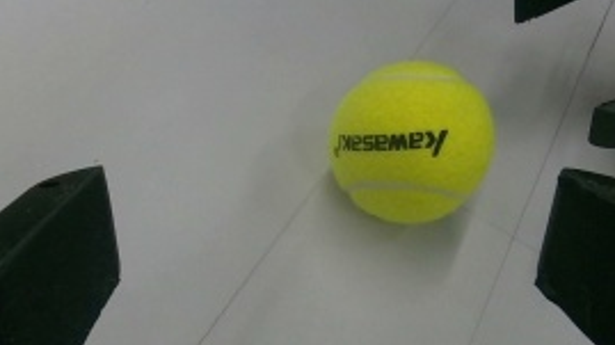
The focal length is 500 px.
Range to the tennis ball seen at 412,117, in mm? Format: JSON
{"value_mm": 180}
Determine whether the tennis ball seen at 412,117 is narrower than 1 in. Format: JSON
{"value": false}
